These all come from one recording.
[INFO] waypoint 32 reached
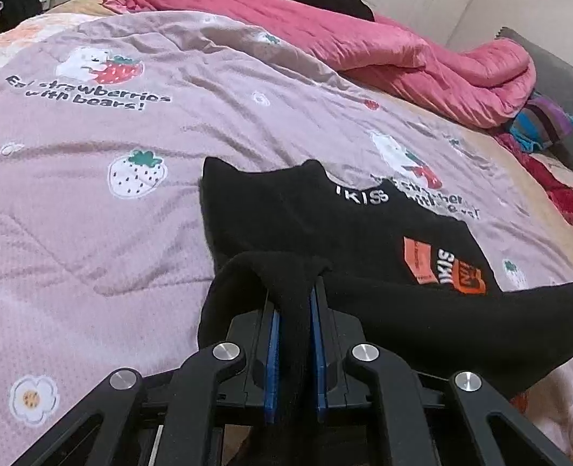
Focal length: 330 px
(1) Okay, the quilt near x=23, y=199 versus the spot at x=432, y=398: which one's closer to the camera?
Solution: spot at x=432, y=398
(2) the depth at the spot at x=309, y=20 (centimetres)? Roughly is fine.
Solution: 77
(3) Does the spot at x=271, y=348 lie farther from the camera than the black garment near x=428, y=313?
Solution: no
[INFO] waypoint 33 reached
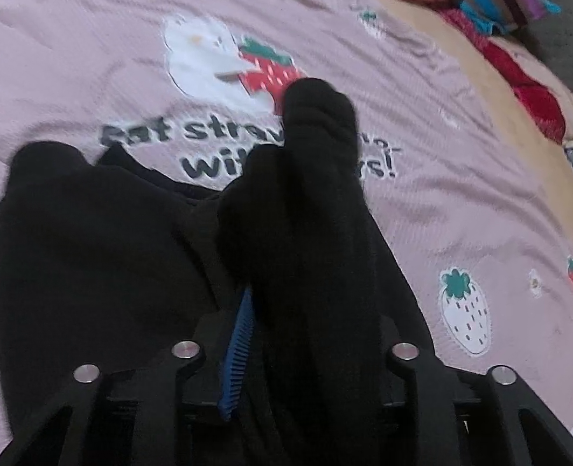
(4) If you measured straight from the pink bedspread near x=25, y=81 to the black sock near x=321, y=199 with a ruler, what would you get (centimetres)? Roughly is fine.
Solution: 25
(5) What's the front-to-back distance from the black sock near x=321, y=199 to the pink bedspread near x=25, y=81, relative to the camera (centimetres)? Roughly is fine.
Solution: 7
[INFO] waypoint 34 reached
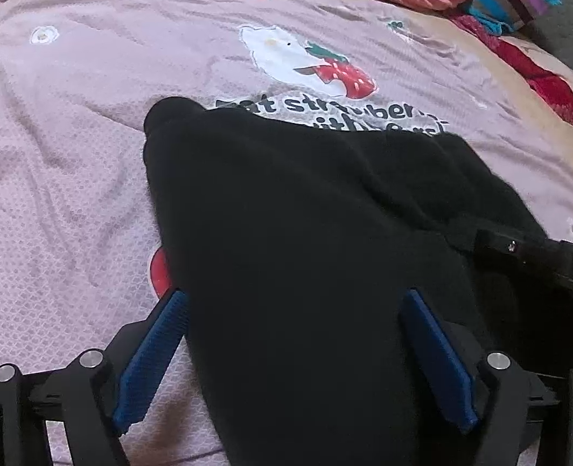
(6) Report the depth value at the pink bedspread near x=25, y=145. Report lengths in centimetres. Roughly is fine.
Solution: 17
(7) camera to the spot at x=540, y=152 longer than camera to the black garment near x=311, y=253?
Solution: yes
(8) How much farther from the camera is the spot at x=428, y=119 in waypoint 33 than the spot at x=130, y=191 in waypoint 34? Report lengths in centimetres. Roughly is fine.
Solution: 17
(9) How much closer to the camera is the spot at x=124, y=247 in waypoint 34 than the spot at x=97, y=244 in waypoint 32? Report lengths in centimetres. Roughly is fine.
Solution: 7
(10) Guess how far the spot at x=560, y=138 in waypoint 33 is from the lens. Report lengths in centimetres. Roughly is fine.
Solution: 68
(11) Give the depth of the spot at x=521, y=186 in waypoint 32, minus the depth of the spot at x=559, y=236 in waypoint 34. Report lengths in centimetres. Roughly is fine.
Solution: 62
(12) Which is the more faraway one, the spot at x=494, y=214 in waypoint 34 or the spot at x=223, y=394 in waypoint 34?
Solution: spot at x=494, y=214 in waypoint 34
